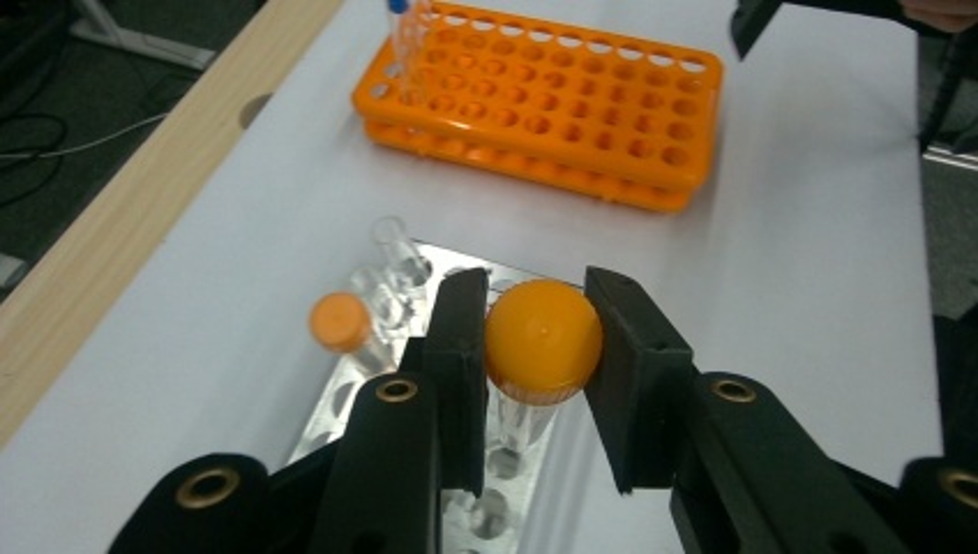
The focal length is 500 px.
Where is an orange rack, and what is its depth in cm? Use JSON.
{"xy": [566, 107], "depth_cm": 33.7}
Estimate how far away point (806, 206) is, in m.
0.351
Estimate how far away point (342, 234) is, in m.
0.351
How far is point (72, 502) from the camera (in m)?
0.273
